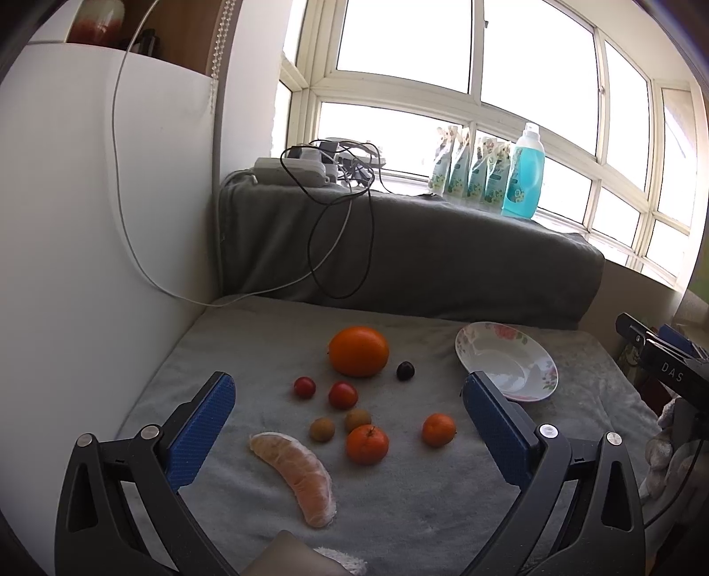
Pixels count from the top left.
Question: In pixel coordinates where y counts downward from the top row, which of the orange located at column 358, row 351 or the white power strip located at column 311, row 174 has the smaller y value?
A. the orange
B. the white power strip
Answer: B

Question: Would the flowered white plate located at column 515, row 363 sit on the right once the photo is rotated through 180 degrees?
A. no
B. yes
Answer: A

